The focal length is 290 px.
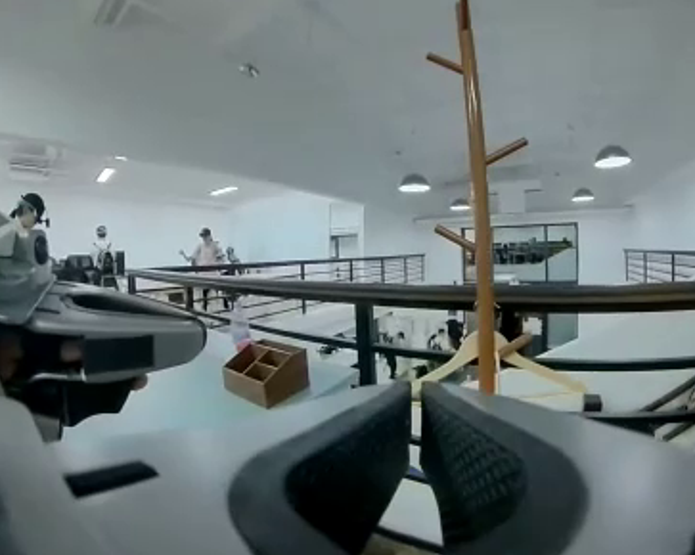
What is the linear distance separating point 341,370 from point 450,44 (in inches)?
140.03

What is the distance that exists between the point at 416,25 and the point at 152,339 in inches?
141.73

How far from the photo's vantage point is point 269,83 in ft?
10.556

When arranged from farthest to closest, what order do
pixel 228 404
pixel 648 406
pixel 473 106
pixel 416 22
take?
pixel 416 22 > pixel 648 406 > pixel 228 404 > pixel 473 106

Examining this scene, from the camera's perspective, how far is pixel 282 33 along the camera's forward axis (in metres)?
2.538

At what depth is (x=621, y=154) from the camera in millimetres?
2501

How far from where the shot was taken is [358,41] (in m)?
2.701

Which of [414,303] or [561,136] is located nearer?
[414,303]

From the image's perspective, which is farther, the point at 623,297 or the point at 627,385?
the point at 627,385

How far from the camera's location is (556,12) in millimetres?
1664

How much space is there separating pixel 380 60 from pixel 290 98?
131.7 centimetres

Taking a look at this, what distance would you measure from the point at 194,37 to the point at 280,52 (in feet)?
3.279

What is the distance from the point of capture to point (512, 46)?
232.9cm

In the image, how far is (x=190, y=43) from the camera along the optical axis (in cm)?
246.2

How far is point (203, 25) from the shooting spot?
234.8cm

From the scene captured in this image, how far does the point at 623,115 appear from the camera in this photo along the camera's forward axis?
106.15 inches

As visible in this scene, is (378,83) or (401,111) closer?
(378,83)

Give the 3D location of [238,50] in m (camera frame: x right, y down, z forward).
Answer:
(-1.394, -2.535, 2.763)

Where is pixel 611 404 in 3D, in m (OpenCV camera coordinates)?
(2.040, 1.125, 1.656)

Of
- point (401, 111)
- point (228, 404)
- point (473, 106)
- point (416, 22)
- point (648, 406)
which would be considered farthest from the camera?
point (401, 111)

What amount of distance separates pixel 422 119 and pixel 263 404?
4684 mm

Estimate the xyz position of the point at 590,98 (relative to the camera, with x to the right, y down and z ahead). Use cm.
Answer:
(331.9, -249.9, 265.1)

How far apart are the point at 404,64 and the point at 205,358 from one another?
3702 mm
